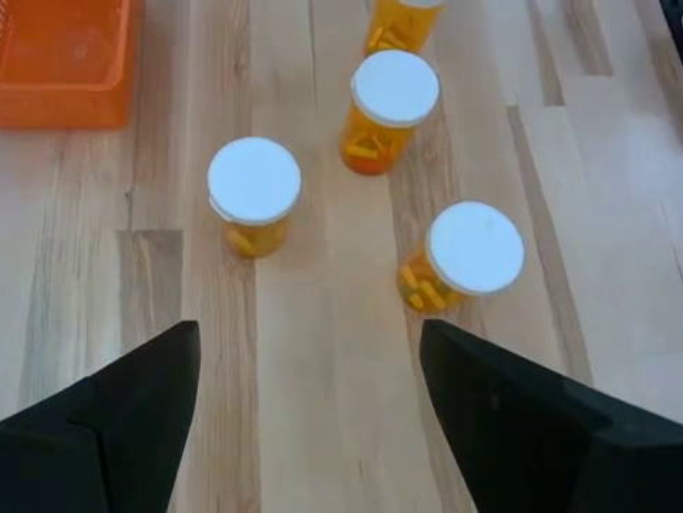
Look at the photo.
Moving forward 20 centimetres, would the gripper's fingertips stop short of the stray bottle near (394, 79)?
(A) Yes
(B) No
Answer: (B) No
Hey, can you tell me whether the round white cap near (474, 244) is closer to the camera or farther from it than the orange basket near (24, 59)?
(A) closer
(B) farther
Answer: (A) closer
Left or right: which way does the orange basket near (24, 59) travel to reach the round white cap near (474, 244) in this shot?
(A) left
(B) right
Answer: (B) right
